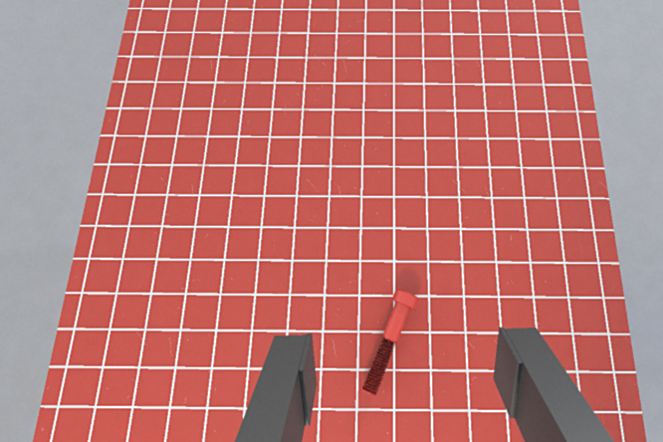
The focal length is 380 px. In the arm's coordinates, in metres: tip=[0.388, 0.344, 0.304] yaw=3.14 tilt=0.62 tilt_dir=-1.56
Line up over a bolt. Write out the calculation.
Bolt: pixel (389, 339)
Spot straight below the gripper: (389, 335)
Error right in the image ~ -0.001 m
Error up in the image ~ -0.004 m
Image right, in the arm's axes = (cos(yaw), sin(yaw)) = (cos(3.14), sin(3.14)) = (-1.000, 0.002)
Image up, in the arm's axes = (-sin(yaw), cos(yaw)) = (-0.002, -1.000)
Move = error right * image right + error up * image up = -0.001 * (-1.000, 0.002) + (-0.004) * (-0.002, -1.000) = (0.001, 0.004) m
Goal = tip + move = (0.388, 0.344) + (0.001, 0.004) = (0.389, 0.348) m
Length of the move = sqrt(0.001**2 + 0.004**2) = 0.004 m
Lined up already (within 0.02 m)? 0.004 < 0.02, so yes
